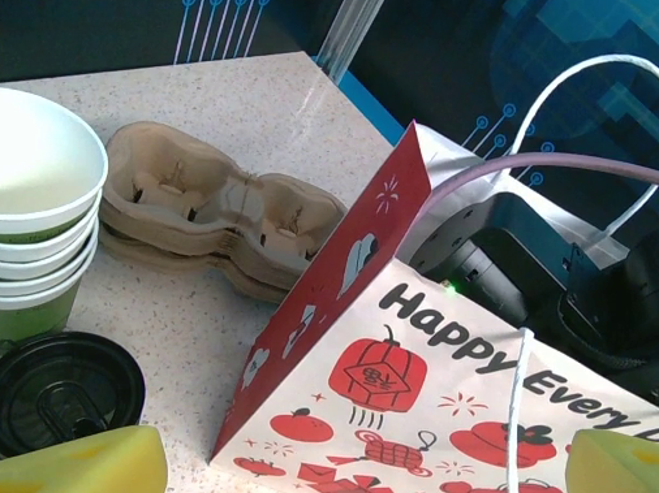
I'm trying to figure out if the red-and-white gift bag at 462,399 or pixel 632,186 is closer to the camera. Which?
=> Closer: the red-and-white gift bag at 462,399
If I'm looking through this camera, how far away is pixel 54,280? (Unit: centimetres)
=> Approximately 29 cm.
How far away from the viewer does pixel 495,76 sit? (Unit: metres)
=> About 0.68 m from the camera.
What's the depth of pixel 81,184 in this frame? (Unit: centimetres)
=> Pixel 81,184 sits about 28 cm away.
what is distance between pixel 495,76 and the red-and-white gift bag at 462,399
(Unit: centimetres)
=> About 55 cm apart.
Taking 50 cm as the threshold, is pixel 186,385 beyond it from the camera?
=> no
